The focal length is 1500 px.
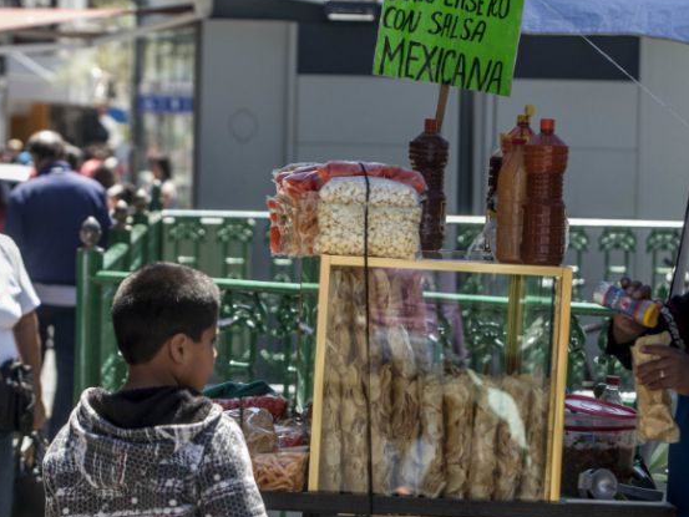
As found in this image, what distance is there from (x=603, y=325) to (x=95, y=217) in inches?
144

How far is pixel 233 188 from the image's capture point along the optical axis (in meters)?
14.8

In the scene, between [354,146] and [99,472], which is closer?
[99,472]

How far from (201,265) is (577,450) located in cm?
648

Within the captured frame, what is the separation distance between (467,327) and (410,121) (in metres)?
10.5

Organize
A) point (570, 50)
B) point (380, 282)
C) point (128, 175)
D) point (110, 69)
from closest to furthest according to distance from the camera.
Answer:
point (380, 282) < point (570, 50) < point (128, 175) < point (110, 69)

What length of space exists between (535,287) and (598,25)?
120 cm

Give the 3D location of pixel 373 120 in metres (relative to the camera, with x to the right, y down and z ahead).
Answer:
(0.28, -1.35, 14.62)

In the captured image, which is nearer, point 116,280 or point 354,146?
point 116,280

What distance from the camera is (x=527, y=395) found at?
386 cm

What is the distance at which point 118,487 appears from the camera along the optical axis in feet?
9.96

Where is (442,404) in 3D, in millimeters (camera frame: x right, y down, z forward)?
(253, 375, 3856)

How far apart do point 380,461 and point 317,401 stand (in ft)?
0.74

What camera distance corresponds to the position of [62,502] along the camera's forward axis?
3.10 metres

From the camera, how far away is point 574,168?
1428cm

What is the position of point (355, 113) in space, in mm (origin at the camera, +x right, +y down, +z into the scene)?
(109, -1409, 14614)

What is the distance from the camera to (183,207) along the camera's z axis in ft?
70.1

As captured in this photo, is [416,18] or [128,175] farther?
[128,175]

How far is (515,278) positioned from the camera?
13.1ft

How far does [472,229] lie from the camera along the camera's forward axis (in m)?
10.4

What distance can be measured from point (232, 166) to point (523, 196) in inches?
429

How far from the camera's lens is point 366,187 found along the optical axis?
3798mm

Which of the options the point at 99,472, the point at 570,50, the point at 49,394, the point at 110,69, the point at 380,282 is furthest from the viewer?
the point at 110,69
